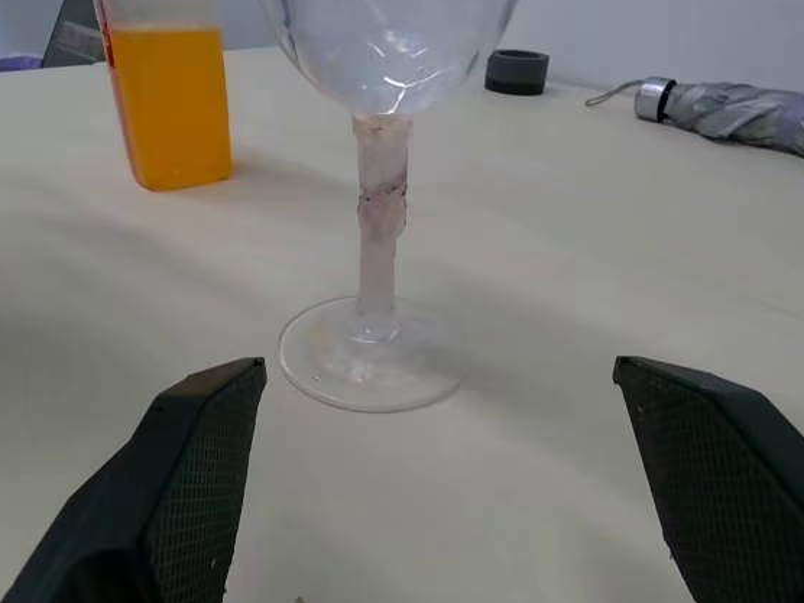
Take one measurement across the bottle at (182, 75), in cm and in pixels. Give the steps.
True size ≈ 5.8 cm
Endpoints: (113, 84), (224, 70)
Size in pixels = √((224 − 113)² + (84 − 70)²) = 112 px
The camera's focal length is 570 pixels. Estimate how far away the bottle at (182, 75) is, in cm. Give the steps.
Distance = focal length × true size ÷ size in pixels = 570 × 5.8 ÷ 112 = 29.5 cm
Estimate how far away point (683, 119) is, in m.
0.490
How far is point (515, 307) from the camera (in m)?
0.230
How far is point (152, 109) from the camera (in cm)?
30.7
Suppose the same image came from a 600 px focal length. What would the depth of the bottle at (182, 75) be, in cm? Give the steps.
Distance = focal length × true size ÷ size in pixels = 600 × 5.8 ÷ 112 = 31.1 cm
